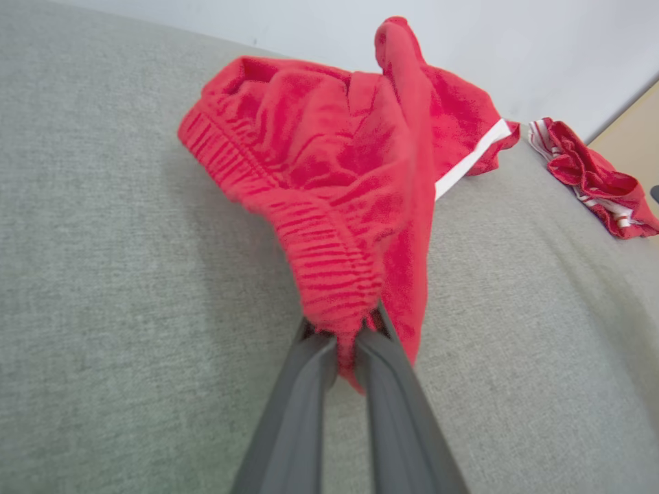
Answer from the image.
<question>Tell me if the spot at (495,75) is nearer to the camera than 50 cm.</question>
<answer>no</answer>
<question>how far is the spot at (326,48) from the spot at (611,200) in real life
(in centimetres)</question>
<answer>about 48 cm</answer>
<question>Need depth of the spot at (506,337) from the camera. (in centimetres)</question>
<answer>about 19 cm</answer>
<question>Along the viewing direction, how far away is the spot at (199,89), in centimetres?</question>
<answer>about 20 cm</answer>
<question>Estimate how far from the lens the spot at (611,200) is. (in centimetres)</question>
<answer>about 37 cm</answer>
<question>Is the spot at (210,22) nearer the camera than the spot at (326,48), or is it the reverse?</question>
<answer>the spot at (210,22)</answer>
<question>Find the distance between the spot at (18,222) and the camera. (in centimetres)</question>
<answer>about 12 cm</answer>
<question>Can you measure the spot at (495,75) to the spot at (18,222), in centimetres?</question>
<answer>about 88 cm</answer>
